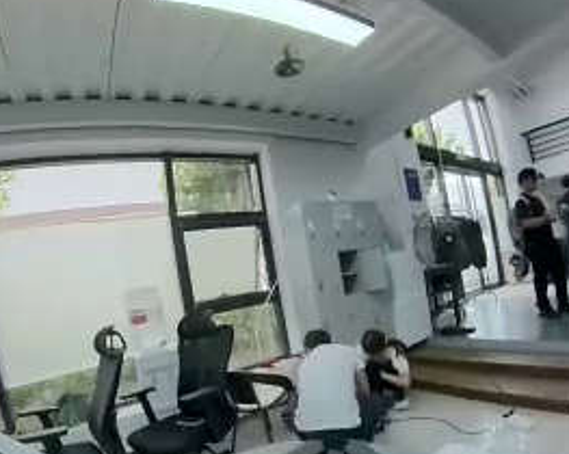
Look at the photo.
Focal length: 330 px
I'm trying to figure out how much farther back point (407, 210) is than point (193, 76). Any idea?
That's about 1.55m.
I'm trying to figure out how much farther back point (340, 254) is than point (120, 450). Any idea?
That's about 1.65m.
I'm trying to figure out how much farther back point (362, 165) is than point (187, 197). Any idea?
That's about 0.75m.
